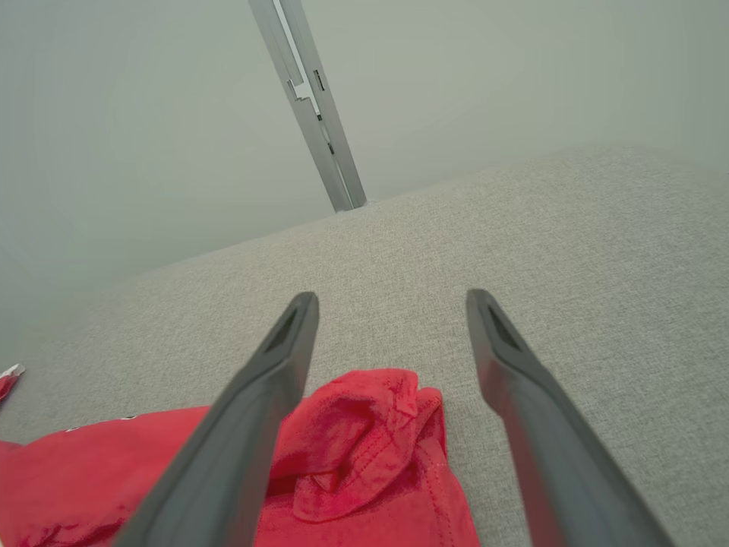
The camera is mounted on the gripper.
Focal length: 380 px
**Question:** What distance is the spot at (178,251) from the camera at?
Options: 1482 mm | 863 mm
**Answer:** 863 mm

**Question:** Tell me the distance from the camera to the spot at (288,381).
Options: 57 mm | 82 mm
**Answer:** 82 mm

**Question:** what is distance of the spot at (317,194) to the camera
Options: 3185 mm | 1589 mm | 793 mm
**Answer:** 793 mm

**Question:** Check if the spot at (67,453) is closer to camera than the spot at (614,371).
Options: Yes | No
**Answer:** No

